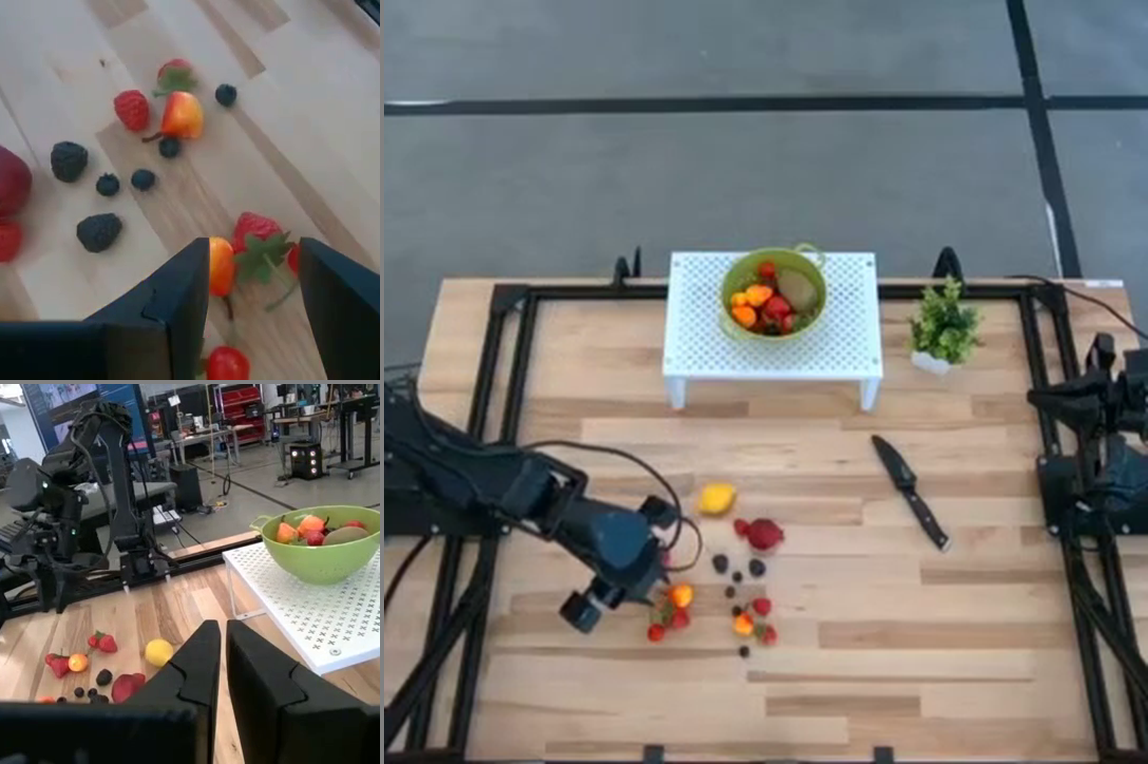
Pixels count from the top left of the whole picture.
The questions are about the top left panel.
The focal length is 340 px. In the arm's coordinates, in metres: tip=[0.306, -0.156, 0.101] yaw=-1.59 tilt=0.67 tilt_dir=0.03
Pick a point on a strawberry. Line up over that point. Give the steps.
Strawberry: pixel (256, 231)
Going straight down, the gripper lands at: (253, 277)
Error right in the image ≈ 0.003 m
Error up in the image ≈ 0.024 m
Image right, in the arm's axes = (cos(yaw), sin(yaw)) = (cos(-1.59), sin(-1.59)) = (-0.019, -1.000)
Image up, in the arm's axes = (-sin(yaw), cos(yaw)) = (1.000, -0.019)
Move = error right * image right + error up * image up = 0.003 * (-0.019, -1.000) + 0.024 * (1.000, -0.019) = (0.024, -0.003) m
Target = tip + move = (0.306, -0.156) + (0.024, -0.003) = (0.330, -0.159) m
Distance to move = sqrt(0.024^2 + (-0.003)^2) = 0.024 m
Lined up before the move (within 0.02 m)? 0.024 >= 0.02, so no
